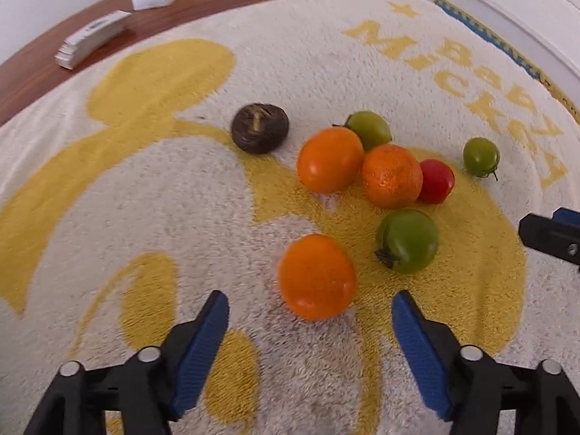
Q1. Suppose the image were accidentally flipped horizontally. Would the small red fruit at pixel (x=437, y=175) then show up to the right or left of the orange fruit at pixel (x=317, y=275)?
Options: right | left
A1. left

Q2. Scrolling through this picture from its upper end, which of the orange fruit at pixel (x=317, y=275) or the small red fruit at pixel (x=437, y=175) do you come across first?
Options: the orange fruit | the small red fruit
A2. the small red fruit

